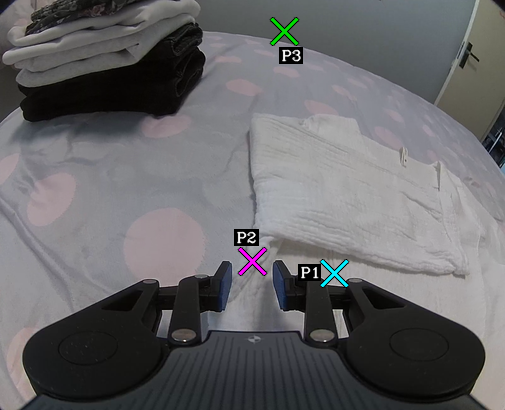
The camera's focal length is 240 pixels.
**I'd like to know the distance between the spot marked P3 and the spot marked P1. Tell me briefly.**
~171.4 cm

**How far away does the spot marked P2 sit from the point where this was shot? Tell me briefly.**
17.3 cm or so.

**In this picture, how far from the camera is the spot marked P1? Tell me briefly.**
Depth: 18.6 cm.

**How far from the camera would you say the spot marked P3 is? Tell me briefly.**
128.3 cm.

